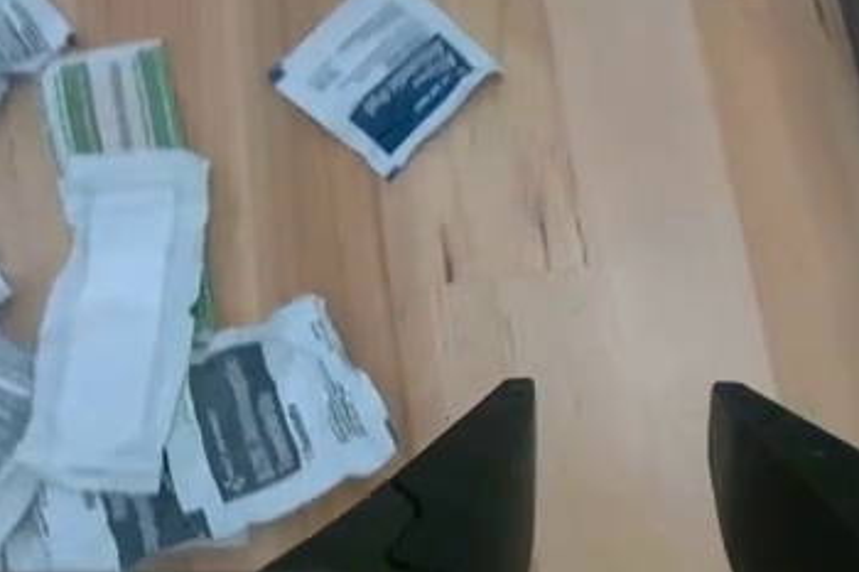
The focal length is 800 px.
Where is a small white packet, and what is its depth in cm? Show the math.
Location: (386, 72)
Edge pixels: (327, 128), (444, 12)
Span in pixels = √((444 − 327)² + (128 − 12)²) = 165 px
Physical span ≈ 4.8 cm
Distance = focal length × physical span / span in pixels = 800 × 4.8 / 165 = 23.3 cm
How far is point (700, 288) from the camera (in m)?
0.217
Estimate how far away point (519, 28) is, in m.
0.231
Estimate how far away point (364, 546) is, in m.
0.063
